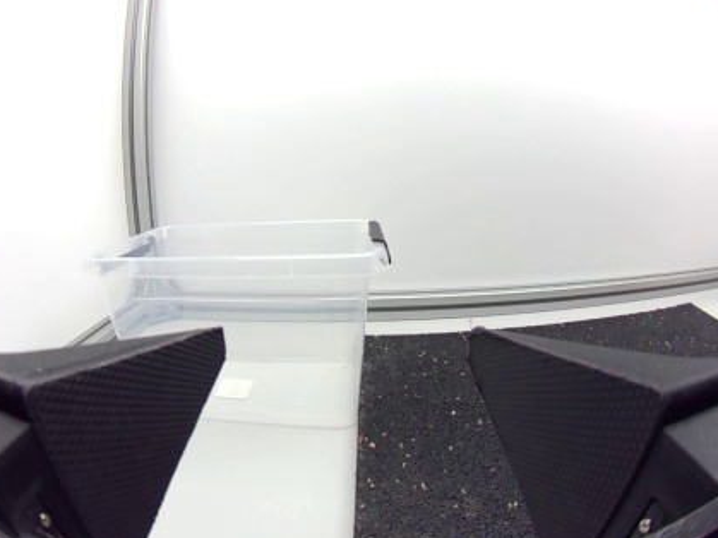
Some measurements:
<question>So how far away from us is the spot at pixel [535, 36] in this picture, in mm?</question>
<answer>Around 526 millimeters</answer>
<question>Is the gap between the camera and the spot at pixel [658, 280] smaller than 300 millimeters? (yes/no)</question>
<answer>No</answer>
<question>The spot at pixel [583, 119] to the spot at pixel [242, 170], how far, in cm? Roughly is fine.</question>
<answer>Around 59 centimeters</answer>
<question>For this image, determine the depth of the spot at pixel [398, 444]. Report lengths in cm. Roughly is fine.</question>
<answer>Around 31 centimeters</answer>
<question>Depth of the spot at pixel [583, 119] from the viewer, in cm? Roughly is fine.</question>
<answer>Around 56 centimeters</answer>
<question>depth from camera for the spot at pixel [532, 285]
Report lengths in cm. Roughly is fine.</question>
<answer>Around 62 centimeters</answer>
